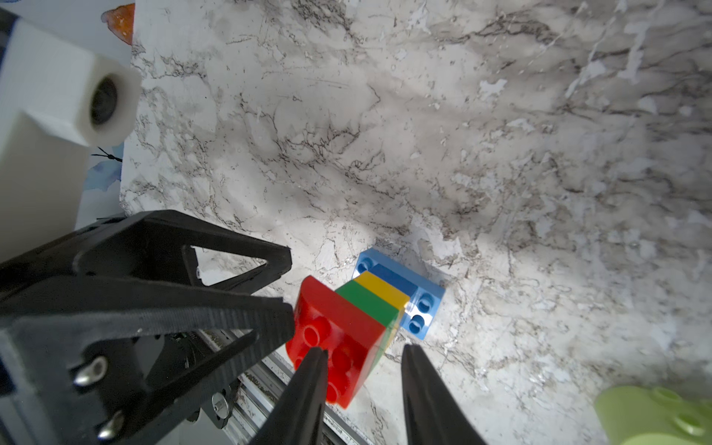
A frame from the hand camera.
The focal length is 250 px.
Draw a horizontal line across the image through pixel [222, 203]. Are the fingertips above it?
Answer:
No.
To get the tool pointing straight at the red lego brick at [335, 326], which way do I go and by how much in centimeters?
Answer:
Just 1.0 centimetres to the left and 0.2 centimetres up.
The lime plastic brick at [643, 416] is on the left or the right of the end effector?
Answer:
Right, that's it.
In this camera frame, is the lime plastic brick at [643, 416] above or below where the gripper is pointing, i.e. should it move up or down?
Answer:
Looks like down.
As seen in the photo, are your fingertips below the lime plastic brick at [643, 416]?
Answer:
No.
